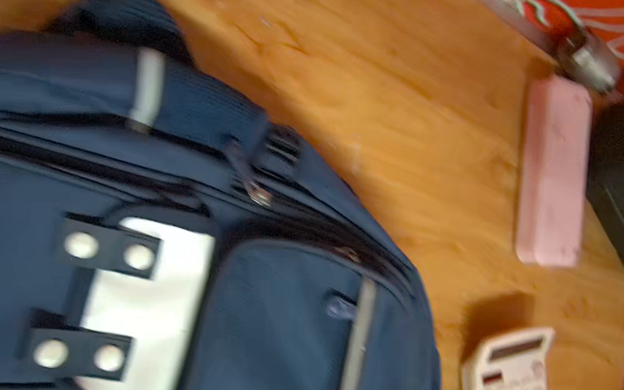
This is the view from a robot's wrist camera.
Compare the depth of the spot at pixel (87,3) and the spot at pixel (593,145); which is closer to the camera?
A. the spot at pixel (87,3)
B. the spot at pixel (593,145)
A
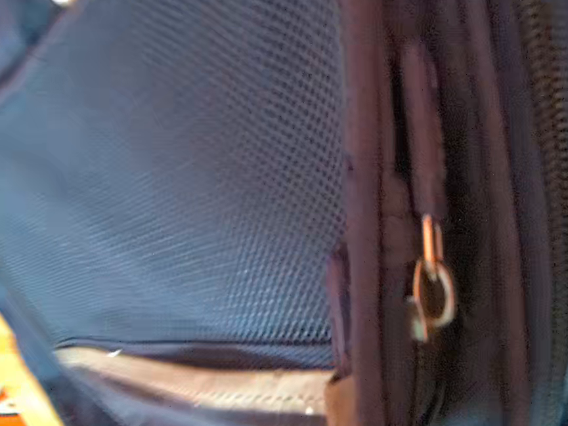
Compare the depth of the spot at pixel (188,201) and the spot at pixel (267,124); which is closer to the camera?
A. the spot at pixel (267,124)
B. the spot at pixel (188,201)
A
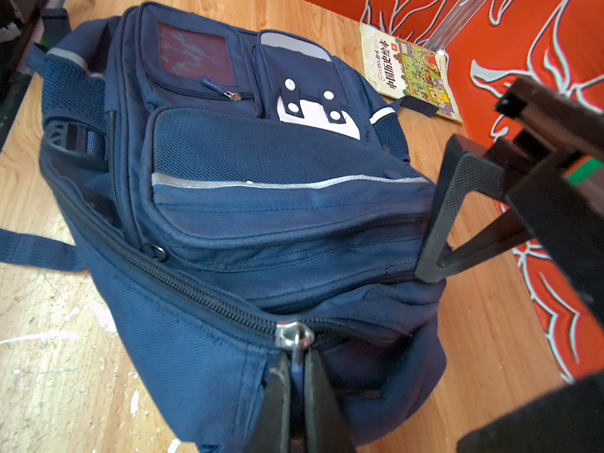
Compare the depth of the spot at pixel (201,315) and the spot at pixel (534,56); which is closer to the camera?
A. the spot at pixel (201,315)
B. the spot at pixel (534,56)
A
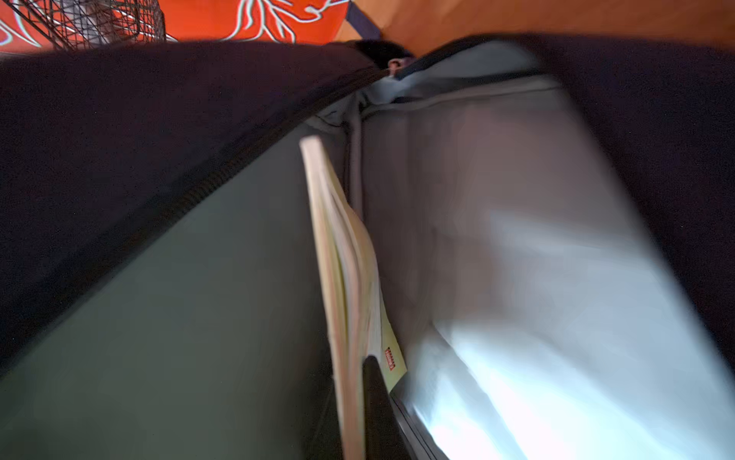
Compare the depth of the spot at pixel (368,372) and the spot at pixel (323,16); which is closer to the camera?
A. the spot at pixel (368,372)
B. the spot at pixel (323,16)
A
